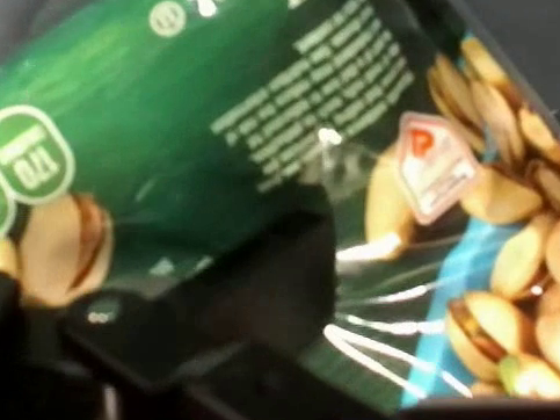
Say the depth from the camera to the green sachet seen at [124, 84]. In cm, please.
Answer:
The camera is separated from the green sachet seen at [124, 84] by 14.3 cm.
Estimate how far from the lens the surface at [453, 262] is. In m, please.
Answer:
From the viewpoint of this photo, the surface at [453, 262] is 0.157 m away.
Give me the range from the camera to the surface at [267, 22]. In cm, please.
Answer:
Seen from the camera, the surface at [267, 22] lies at a depth of 14.4 cm.
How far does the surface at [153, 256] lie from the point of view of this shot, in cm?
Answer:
The camera sees the surface at [153, 256] at a depth of 15.0 cm.
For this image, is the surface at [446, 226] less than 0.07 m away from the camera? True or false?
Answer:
False
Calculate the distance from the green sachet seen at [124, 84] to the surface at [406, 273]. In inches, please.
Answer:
Measured in 3D, the distance from the green sachet seen at [124, 84] to the surface at [406, 273] is 2.4 in.
